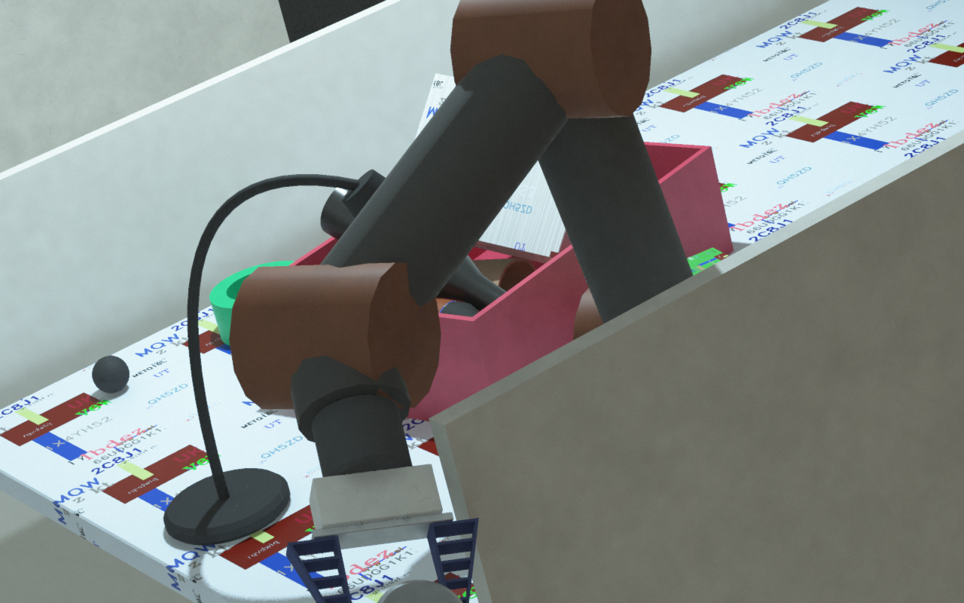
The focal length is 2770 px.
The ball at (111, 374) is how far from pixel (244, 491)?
1.2 ft
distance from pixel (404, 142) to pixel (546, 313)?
2.1 ft
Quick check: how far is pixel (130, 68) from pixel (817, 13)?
4.1 ft
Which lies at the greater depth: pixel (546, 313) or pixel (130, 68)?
pixel (130, 68)
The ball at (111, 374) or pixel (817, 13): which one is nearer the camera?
the ball at (111, 374)
